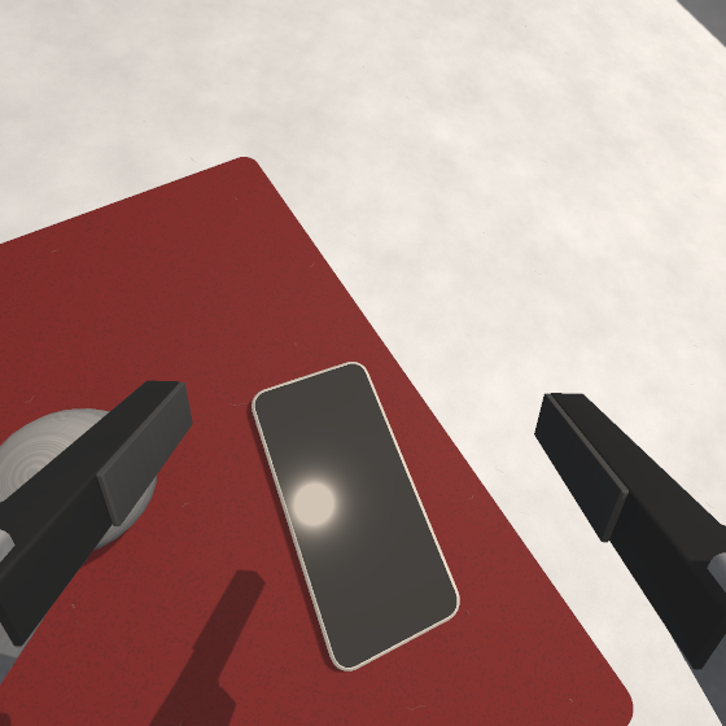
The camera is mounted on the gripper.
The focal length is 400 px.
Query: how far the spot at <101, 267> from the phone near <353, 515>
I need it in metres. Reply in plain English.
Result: Straight-line distance, the spot at <101, 267> to the phone near <353, 515>: 0.225 meters.
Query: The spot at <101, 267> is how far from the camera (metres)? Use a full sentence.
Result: The camera is separated from the spot at <101, 267> by 0.262 meters.
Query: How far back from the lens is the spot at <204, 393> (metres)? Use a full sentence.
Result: Measured from the camera, the spot at <204, 393> is 0.244 meters away.
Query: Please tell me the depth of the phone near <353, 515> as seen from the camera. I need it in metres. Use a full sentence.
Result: The distance from the camera to the phone near <353, 515> is 0.224 meters.
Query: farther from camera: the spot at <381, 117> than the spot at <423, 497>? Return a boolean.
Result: true
